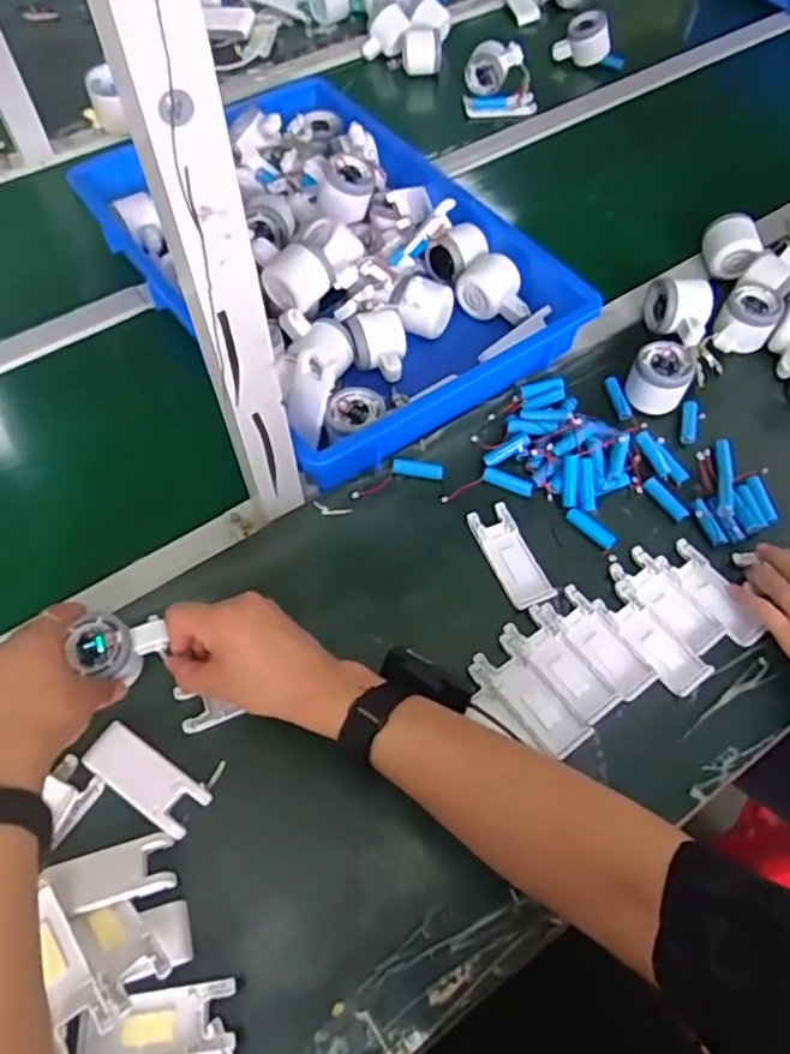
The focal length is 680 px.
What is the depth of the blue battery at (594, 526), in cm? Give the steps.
Edges: (567, 510), (614, 547)
Real span ≈ 5.6 cm
Span in pixels = √((614 − 567)² + (547 − 510)²) = 60 px
Depth = focal length × real span / span in pixels = 680 × 5.6 / 60 = 63.5 cm
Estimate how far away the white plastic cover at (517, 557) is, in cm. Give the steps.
Edges: (471, 512), (529, 609)
Real span ≈ 10.3 cm
Span in pixels = √((529 − 471)² + (609 − 512)²) = 113 px
Depth = focal length × real span / span in pixels = 680 × 10.3 / 113 = 62.0 cm
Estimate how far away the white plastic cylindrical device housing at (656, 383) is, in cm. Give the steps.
Edges: (676, 342), (641, 414)
Real span ≈ 8.2 cm
Span in pixels = √((676 − 641)² + (414 − 342)²) = 80 px
Depth = focal length × real span / span in pixels = 680 × 8.2 / 80 = 69.7 cm
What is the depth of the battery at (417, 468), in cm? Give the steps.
Edges: (391, 466), (444, 474)
Real span ≈ 5.2 cm
Span in pixels = √((444 − 391)² + (474 − 466)²) = 54 px
Depth = focal length × real span / span in pixels = 680 × 5.2 / 54 = 65.5 cm
